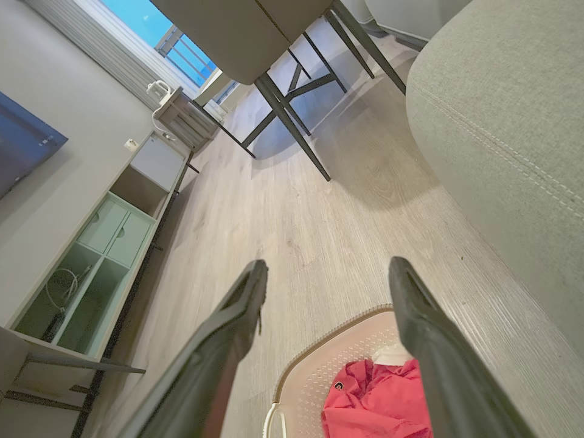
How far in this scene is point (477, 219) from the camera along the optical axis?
365 mm

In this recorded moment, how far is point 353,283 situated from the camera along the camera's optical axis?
724 mm

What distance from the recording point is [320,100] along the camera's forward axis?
1.673 metres

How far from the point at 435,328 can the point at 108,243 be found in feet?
6.359

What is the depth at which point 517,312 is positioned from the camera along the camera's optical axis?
1.424ft

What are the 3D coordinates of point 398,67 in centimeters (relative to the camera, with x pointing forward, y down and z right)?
(121.6, -64.1, 44.7)

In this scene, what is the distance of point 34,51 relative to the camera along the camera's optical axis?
268.3cm

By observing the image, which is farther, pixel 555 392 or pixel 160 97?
pixel 160 97

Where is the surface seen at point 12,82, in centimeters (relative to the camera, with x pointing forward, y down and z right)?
(231.6, -101.0, -206.4)

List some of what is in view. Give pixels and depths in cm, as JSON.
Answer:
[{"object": "basket", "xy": [325, 370], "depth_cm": 52.4}]

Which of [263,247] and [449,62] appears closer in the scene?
[449,62]

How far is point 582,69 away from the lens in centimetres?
19.0

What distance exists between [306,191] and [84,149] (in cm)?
211.8

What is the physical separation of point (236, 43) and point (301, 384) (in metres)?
0.862

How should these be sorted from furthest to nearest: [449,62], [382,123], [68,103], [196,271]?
[68,103] → [196,271] → [382,123] → [449,62]

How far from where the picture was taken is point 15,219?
176.9 cm

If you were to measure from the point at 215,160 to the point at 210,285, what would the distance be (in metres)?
1.579

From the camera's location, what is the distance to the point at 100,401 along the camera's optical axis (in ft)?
4.836
